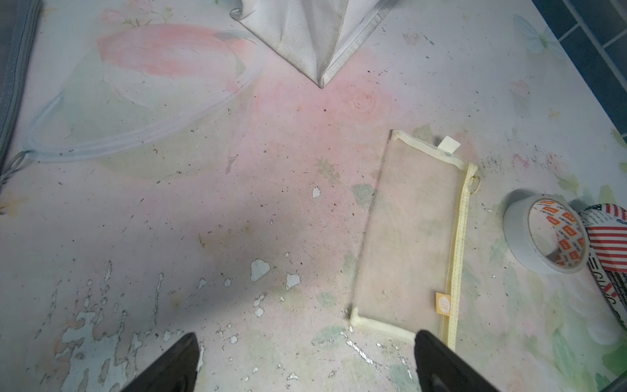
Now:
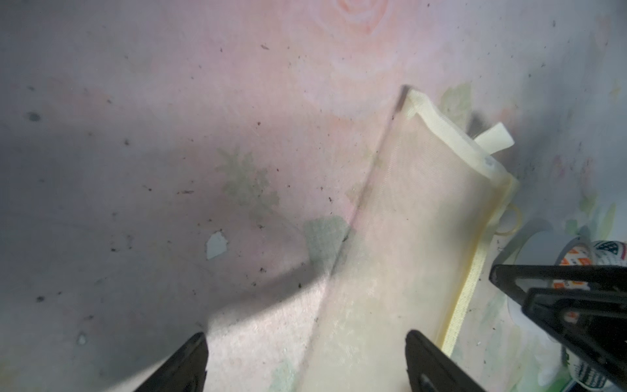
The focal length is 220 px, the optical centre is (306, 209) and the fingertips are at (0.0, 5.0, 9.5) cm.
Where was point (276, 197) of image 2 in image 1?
[338, 175]
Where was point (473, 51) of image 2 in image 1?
[426, 111]
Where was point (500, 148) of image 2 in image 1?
[454, 149]
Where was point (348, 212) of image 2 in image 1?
[372, 182]
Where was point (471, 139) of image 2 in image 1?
[436, 146]
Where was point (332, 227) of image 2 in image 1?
[365, 188]
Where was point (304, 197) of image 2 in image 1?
[350, 175]
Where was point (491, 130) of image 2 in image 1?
[444, 140]
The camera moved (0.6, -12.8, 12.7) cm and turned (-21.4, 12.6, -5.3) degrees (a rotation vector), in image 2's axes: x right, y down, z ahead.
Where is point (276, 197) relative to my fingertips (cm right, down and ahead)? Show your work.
Same point in image 1: (338, 175)
Lens distortion: small
Corrected for the turn = (338, 175) rotated by (21.4, -12.6, 5.3) degrees = (297, 83)
Parallax in y = 83 - 197 = -114 px
Pixels from centre = 83 - 209 = -126 px
Depth = (focal length * move down - pixels from centre * move ahead) / parallax = (220 * (-12.8) - (-126) * 12.7) / (-114) = (-2816 - (-1600.2)) / (-114) = -1215.8 / (-114) = 10.7 cm
Right of the camera = (x - centre x) * depth / focal length = (276 - 306) * 10.7 / 220 = -1.5 cm
Down from the camera = (y - centre y) * depth / focal length = (197 - 209) * 10.7 / 220 = -0.6 cm
Offset = (right, down, depth) - fingertips = (-1.5, -0.6, 10.7) - (0.0, 5.0, 9.5) = (-1.5, -5.6, 1.2) cm
Between the fingers? no
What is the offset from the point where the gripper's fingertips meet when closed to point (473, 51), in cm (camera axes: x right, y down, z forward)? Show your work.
Same point in image 1: (426, 111)
Lens distortion: small
Corrected for the turn = (426, 111) rotated by (21.4, -12.6, 5.3) degrees = (404, 19)
Parallax in x = 404 - 473 = -69 px
Pixels from centre = 404 - 306 = 98 px
Depth = (focal length * move right - pixels from centre * move ahead) / parallax = (220 * 0.6 - 98 * 12.7) / (-69) = (132 - 1244.6) / (-69) = -1112.6 / (-69) = 16.1 cm
Right of the camera ~ 12.2 cm
Down from the camera ~ -10.9 cm
Offset = (right, down, depth) - fingertips = (12.2, -10.9, 16.1) - (0.0, 5.0, 9.5) = (12.2, -15.9, 6.6) cm
Between the fingers? no
